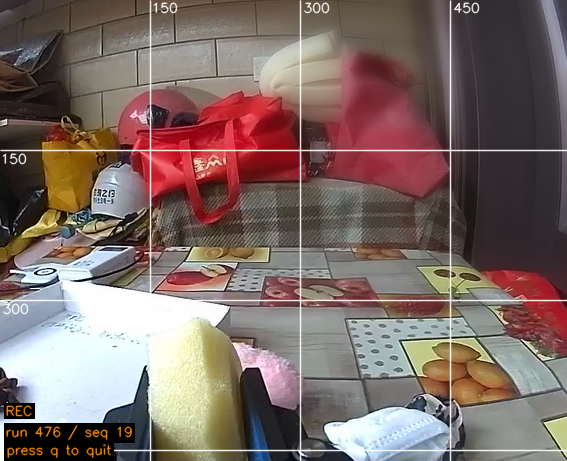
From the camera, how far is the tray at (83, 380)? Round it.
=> I'd estimate 28 cm.
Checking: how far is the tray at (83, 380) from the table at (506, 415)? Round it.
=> They're about 38 cm apart.
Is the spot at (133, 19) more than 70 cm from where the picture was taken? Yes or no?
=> Yes.
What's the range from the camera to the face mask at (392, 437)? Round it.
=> Somewhere near 16 cm.
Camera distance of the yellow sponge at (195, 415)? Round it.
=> Roughly 8 cm from the viewpoint.
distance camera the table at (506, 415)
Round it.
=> Approximately 25 cm.
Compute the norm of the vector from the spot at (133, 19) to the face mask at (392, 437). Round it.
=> Close to 139 cm.
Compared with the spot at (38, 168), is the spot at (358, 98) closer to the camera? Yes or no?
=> Yes.
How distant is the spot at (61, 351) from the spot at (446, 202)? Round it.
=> Approximately 79 cm.
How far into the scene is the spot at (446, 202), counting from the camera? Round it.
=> The depth is 79 cm.
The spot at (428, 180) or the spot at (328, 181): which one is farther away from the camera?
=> The spot at (328, 181) is deeper.
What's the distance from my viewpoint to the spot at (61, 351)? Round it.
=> 32 cm from the camera.
